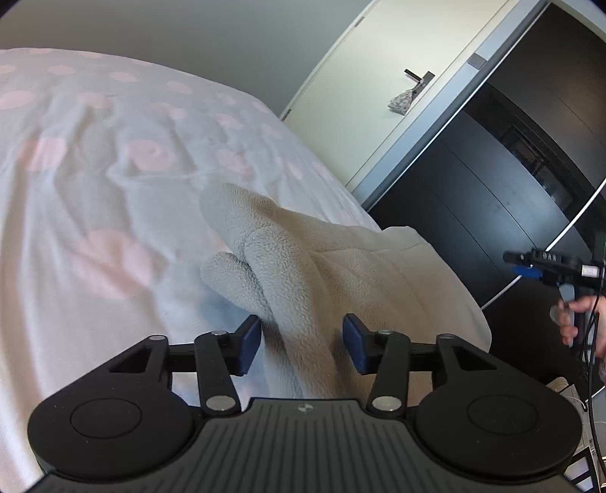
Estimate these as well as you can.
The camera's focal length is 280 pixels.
i need the depth for the pink-dotted bedsheet at [95, 190]
In millimetres, please. Reply in plain English.
The camera is 214 millimeters from the pink-dotted bedsheet at [95, 190].
Camera distance of pixel [530, 300]? In millimetres, please. Reply in plain English.
I'd estimate 1076 millimeters.
Tell me how far into the scene pixel [538, 195] sits, measured from the camera. In millimetres, please. Reply in plain English.
Close to 1022 millimeters.
Assess if pixel [472, 117] is at a larger distance from the camera than pixel [362, 33].
no
Pixel [253, 54] and pixel [187, 42]: which of them is farther from the lens? Reply in plain English.
It would be pixel [253, 54].
